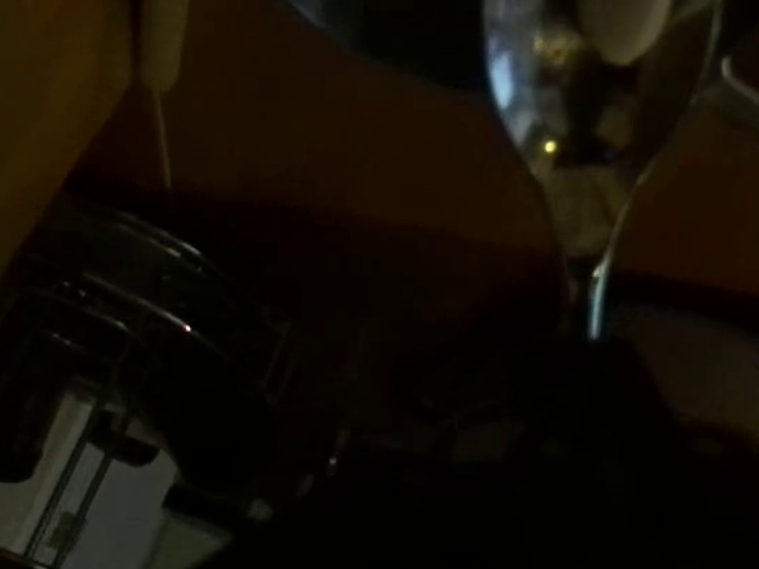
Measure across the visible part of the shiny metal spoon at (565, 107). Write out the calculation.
Physical size: about 2.8 cm
Endpoints: (495, 107), (688, 107)
Size in pixels = 688 - 495 = 193 px
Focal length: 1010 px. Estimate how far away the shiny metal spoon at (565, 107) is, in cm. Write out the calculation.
Distance from the camera = focal length * physical size / size in pixels = 1010 * 2.8 / 193 = 14.7 cm
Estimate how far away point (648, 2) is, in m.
0.140
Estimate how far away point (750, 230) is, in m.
0.278
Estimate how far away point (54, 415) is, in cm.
50.4
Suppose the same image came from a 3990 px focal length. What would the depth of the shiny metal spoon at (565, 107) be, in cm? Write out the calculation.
Distance from the camera = focal length * physical size / size in pixels = 3990 * 2.8 / 193 = 57.9 cm
